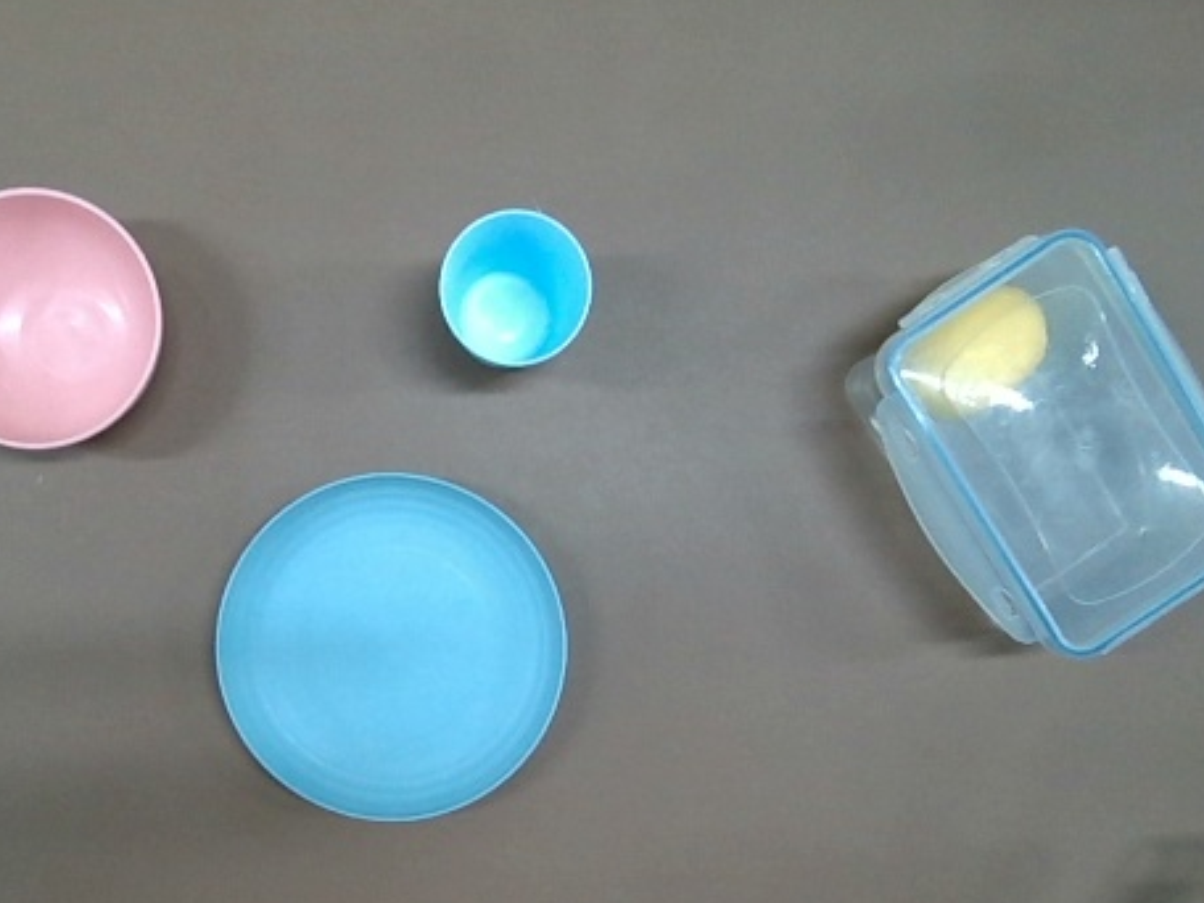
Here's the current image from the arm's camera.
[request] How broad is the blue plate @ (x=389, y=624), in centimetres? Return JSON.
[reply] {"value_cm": 20.2}
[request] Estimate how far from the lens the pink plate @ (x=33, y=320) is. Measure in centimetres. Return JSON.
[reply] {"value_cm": 57.7}
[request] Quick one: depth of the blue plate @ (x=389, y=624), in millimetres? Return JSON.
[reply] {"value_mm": 601}
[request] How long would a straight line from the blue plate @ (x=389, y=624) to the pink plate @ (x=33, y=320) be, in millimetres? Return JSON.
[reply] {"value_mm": 266}
